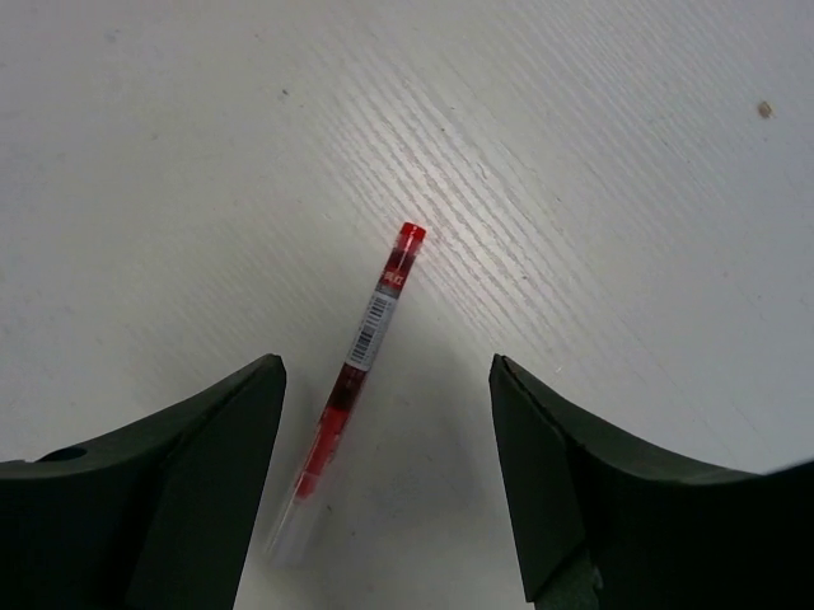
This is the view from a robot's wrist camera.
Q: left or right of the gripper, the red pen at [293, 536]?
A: left
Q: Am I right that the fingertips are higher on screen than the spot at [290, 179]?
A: no
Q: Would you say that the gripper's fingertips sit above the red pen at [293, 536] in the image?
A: yes
